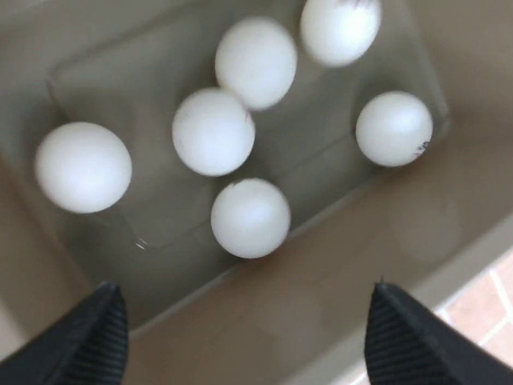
Q: Judging by the image, how wide do you think the white ball located at [84, 160] is (cm)? No need to be exact. Don't use digits.
A: Four centimetres.
Q: Estimate the distance between the camera and the white ball located at [84, 160]. I need it in cm. No need to be exact. Don't use digits.
A: Twenty-one centimetres.
